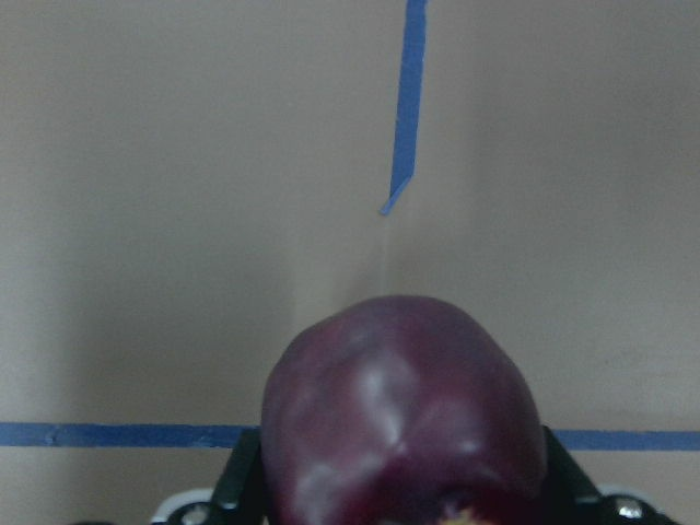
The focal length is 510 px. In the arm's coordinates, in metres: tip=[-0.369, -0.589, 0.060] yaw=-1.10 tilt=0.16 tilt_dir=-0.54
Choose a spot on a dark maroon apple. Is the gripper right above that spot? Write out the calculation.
Dark maroon apple: at (399, 416)
Going straight down, the gripper lands at: (392, 446)
Error right in the picture ≈ -0.004 m
Error up in the picture ≈ 0.020 m
Picture right, in the arm's axes = (cos(yaw), sin(yaw)) = (cos(-1.10), sin(-1.10)) = (0.454, -0.891)
Picture up, in the arm's axes = (-sin(yaw), cos(yaw)) = (0.891, 0.454)
Move = error right * picture right + error up * picture up = -0.004 * (0.454, -0.891) + 0.020 * (0.891, 0.454) = (0.016, 0.013) m
New position = tip + move = (-0.369, -0.589) + (0.016, 0.013) = (-0.353, -0.576) m
Distance to move = sqrt(0.016^2 + 0.013^2) = 0.021 m
Lined up (within 0.02 m)? 0.021 >= 0.02, so no
